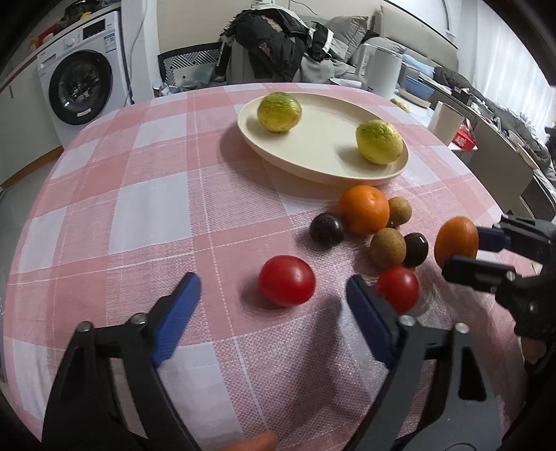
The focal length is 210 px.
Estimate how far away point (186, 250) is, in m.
0.148
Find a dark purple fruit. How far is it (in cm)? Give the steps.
Pixel: (325, 229)
Edges: (320, 214), (332, 246)
Apparent size = √((332 - 320)² + (246 - 214)²) = 34 px
Real size ≈ 2.4 cm
Distance = focal length · real size / apparent size = 210 · 2.4 / 34 = 14.8 cm
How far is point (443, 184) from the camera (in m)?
0.219
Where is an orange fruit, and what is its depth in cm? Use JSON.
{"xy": [364, 209], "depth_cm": 14.7}
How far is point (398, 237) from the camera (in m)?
0.133
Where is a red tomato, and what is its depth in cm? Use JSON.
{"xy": [286, 279], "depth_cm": 11.4}
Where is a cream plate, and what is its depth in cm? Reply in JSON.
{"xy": [319, 151], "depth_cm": 22.4}
